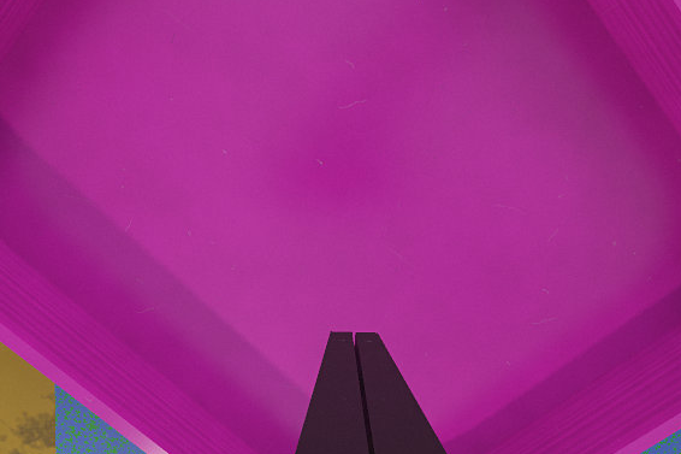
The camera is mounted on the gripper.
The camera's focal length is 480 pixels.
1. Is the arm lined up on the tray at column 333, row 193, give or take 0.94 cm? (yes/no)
no
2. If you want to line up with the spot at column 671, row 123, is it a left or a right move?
Right, that's it.
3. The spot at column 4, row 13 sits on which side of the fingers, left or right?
The spot at column 4, row 13? left.
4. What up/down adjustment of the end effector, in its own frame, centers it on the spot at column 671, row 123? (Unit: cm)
The spot at column 671, row 123 is 4.9 cm up.
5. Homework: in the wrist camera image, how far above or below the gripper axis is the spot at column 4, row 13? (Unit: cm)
That's 8.3 cm up, gripper frame.
